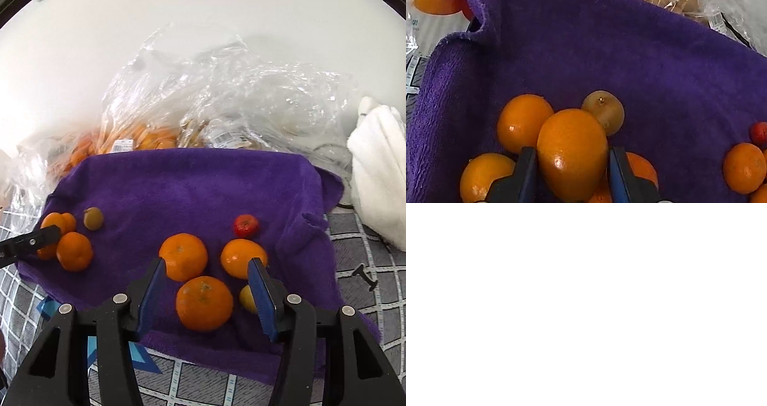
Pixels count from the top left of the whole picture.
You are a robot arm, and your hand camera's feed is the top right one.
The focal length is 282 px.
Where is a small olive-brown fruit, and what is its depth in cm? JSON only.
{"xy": [603, 106], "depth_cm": 16.4}
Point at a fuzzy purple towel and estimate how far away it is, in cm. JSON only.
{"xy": [623, 59], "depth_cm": 22.6}
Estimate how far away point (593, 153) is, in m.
0.11
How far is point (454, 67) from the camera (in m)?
0.13
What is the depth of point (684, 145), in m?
0.20
